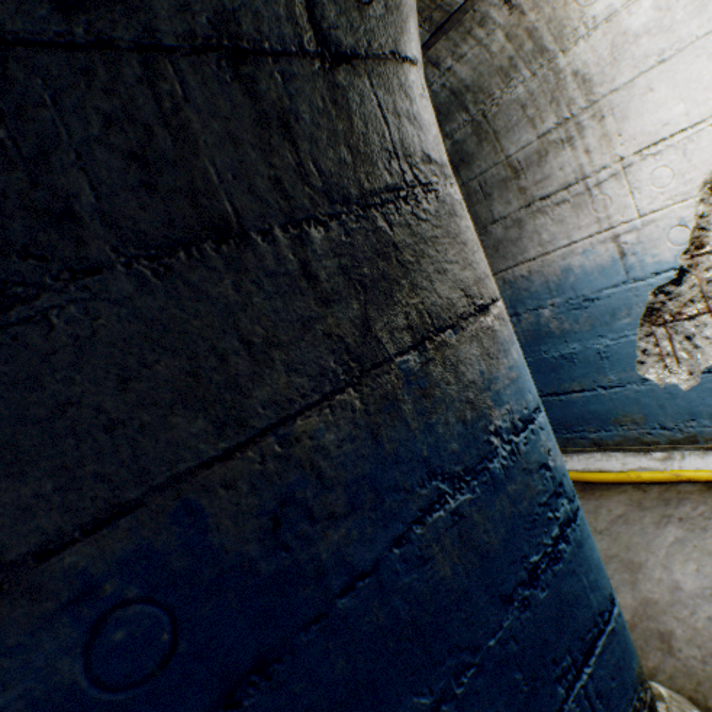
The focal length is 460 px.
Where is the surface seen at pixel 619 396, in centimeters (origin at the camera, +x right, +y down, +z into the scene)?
(176, 27, 299)

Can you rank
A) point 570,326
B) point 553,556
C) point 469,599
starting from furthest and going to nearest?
point 570,326
point 553,556
point 469,599

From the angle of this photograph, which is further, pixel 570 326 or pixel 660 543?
pixel 570 326

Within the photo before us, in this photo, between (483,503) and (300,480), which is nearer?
(300,480)

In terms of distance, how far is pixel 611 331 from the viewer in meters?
2.88

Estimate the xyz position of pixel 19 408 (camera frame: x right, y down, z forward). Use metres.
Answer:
(-0.43, 0.07, 0.63)

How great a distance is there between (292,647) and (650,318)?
2768 mm

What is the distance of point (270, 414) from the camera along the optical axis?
82cm

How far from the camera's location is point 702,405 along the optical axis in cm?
264

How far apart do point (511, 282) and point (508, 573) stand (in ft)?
8.32

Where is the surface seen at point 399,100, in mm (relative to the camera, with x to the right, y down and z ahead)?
(111, -631, 1161)

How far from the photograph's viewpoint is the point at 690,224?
7.80 feet

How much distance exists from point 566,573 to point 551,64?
2.60 metres

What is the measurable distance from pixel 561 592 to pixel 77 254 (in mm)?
1337

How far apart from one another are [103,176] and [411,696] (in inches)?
42.0

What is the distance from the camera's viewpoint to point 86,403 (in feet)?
2.20

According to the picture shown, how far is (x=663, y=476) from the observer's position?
9.11 feet

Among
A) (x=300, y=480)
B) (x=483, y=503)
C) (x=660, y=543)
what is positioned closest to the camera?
(x=300, y=480)

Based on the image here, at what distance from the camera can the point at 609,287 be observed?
9.17 ft

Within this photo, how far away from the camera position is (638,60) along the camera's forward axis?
228cm

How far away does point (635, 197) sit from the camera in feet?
8.28

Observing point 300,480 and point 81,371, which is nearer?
point 81,371

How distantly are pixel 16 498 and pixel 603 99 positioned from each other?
3.00 m
